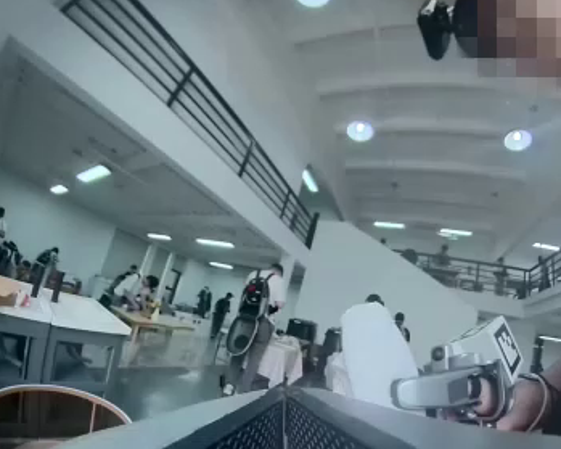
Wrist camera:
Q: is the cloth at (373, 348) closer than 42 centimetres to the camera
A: Yes
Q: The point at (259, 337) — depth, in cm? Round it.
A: 244 centimetres
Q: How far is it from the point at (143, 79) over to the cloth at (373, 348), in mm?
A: 3271 millimetres
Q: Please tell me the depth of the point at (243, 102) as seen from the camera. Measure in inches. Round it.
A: 150 inches
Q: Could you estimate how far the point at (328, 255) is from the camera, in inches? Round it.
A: 216 inches
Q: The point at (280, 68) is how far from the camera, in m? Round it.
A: 4.45 metres
